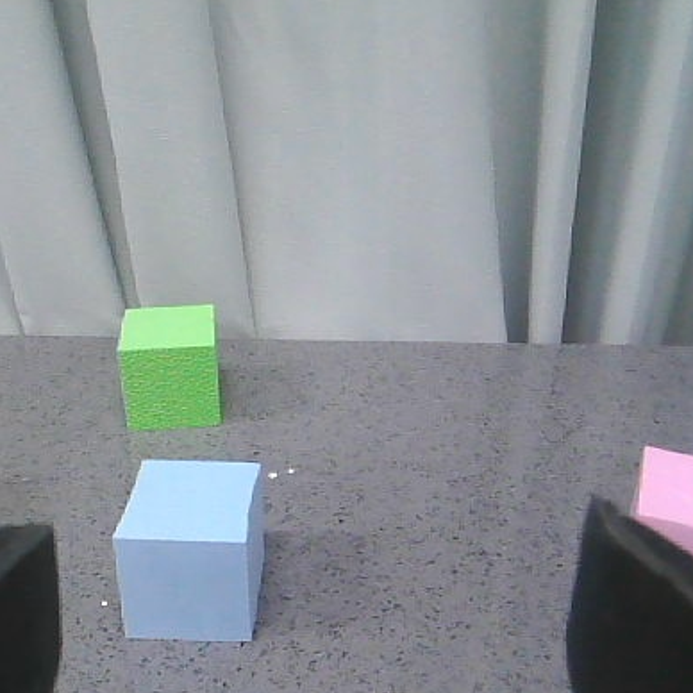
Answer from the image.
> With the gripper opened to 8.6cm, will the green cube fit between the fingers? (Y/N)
Y
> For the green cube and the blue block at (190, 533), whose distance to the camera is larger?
the green cube
